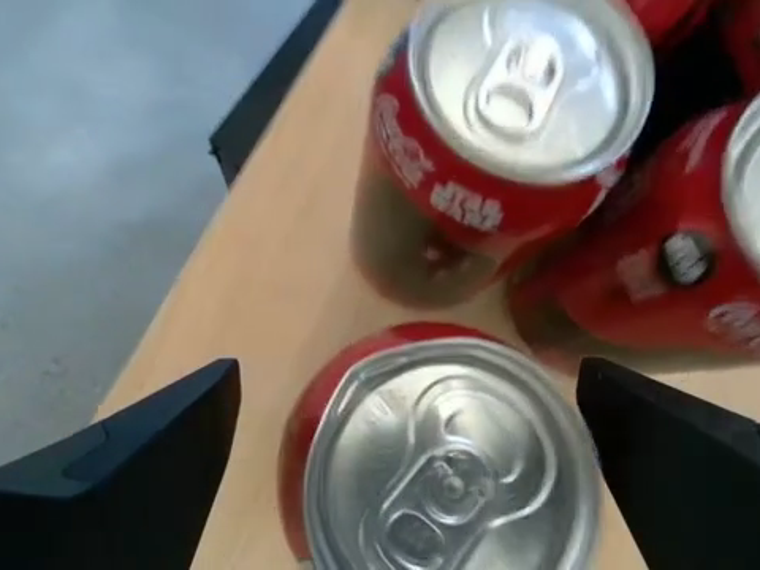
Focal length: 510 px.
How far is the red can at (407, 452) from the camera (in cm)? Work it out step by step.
Physical span ~ 5.1 cm
Endpoints: (306, 452), (594, 452)
Span in pixels = 594 - 306 = 288 px
Depth = focal length * physical span / span in pixels = 510 * 5.1 / 288 = 9.0 cm
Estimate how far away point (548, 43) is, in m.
0.111
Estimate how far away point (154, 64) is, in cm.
133.3
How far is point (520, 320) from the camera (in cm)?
21.0
